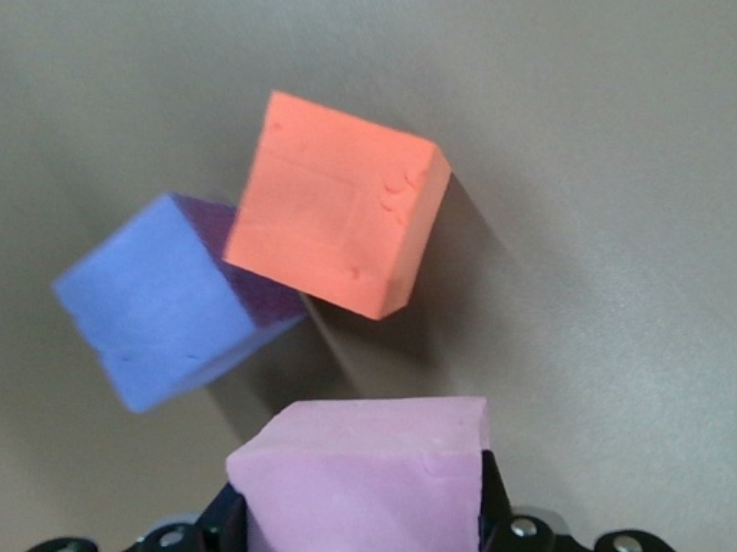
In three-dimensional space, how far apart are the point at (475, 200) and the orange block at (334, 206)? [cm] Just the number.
7.4

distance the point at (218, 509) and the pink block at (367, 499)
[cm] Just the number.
3.4

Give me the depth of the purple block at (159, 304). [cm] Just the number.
20.6

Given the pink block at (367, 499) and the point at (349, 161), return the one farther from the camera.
point at (349, 161)

